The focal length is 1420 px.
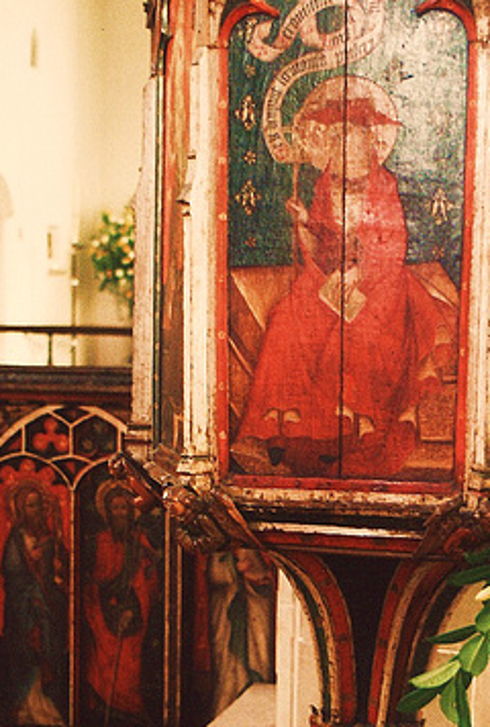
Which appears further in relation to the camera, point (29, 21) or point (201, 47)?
point (29, 21)

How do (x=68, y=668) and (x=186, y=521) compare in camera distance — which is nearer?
(x=186, y=521)

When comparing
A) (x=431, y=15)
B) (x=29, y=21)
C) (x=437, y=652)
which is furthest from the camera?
(x=29, y=21)

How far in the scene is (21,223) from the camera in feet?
43.9

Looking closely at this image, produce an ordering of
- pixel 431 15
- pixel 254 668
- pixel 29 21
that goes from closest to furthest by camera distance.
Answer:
pixel 431 15
pixel 254 668
pixel 29 21

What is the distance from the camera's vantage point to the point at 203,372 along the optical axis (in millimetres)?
2381

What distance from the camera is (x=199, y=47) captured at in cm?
236

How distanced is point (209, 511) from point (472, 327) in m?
0.53

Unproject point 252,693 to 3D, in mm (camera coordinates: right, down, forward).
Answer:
(21, 992, 4217)

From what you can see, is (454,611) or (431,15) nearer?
(431,15)

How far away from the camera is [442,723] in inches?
119

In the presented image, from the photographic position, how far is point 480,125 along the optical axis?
229cm

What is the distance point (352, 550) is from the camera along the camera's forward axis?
7.75ft

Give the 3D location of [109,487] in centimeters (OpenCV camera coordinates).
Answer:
(-43, 40, 453)

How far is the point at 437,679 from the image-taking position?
218cm

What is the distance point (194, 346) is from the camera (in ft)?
7.80

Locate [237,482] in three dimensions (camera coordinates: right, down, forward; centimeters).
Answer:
(-1, 20, 238)

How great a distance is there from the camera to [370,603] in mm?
2541

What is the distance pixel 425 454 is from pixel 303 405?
22 centimetres

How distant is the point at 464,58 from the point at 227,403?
678 millimetres

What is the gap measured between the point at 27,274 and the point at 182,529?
1141 cm

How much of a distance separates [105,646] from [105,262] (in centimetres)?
998

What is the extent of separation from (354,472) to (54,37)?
41.9ft
